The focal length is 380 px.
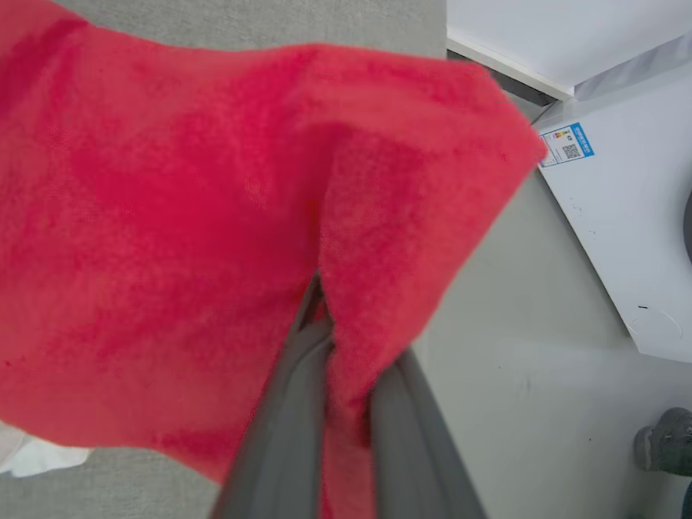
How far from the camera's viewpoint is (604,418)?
78.2 centimetres

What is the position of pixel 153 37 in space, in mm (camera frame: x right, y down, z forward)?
(-86, -99, 161)

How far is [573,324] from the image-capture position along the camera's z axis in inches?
30.05

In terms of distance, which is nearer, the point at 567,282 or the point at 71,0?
the point at 71,0

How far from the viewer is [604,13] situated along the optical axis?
0.540 metres

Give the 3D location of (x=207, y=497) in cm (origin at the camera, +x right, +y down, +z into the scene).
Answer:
(-6.5, 11.2, 17.5)

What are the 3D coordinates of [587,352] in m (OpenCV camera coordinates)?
(0.499, 0.191, 0.777)

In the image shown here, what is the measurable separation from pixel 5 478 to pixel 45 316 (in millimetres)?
77

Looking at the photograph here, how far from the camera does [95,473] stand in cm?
15.7

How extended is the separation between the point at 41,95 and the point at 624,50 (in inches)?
31.45

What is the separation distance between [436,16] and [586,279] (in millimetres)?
725

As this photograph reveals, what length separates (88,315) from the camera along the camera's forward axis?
13.1cm

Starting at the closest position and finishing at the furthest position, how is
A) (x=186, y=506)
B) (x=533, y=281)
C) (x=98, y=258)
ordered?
(x=98, y=258) → (x=186, y=506) → (x=533, y=281)

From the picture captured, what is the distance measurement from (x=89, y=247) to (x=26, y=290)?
26 millimetres

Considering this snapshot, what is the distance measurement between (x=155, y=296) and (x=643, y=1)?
0.727 metres

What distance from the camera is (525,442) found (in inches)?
26.95

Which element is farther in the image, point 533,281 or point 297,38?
point 533,281

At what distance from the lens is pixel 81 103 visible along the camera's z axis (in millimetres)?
131

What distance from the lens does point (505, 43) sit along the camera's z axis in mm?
627

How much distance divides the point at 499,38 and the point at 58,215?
27.67 inches

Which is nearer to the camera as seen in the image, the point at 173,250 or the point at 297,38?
the point at 173,250

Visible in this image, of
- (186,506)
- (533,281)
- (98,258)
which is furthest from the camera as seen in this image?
(533,281)

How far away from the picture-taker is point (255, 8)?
183mm
